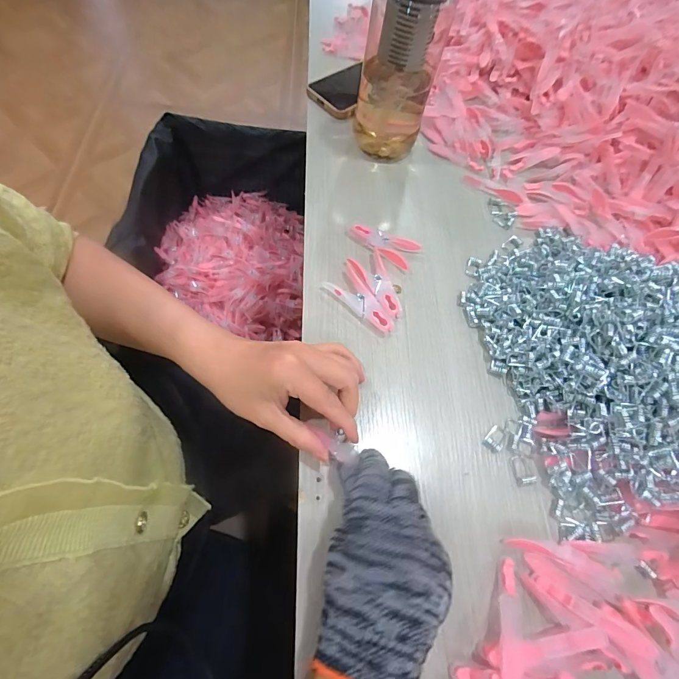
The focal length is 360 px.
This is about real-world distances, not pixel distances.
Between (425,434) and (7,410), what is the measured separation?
0.277 m

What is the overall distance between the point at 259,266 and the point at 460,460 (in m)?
0.680

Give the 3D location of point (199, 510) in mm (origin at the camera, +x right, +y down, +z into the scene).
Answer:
(-137, 168, 351)

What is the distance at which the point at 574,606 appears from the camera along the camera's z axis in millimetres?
250

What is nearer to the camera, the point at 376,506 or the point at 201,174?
the point at 376,506

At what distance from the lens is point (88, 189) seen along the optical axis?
58.52 inches

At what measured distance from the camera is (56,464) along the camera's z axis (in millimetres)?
193

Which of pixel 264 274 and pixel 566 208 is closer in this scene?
pixel 566 208

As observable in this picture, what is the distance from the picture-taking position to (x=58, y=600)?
0.608 feet

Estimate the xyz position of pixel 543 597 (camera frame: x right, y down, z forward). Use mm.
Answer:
(146, 184, 255)

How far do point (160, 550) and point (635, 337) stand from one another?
42.8 cm

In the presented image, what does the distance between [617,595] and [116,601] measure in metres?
0.347

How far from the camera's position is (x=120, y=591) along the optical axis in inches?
9.08

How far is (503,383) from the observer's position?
0.334 m

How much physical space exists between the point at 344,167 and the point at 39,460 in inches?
16.29

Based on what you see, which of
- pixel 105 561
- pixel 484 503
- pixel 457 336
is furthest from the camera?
pixel 457 336

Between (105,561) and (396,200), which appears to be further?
(396,200)

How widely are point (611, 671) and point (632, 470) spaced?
0.140m

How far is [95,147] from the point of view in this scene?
1464mm

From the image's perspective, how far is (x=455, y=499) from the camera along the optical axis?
28.8 centimetres

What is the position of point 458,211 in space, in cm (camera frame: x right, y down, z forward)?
(14.3, -15.4, 42.9)

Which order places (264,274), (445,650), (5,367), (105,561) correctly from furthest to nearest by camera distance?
1. (264,274)
2. (445,650)
3. (105,561)
4. (5,367)

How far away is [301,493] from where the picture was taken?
27.9 cm
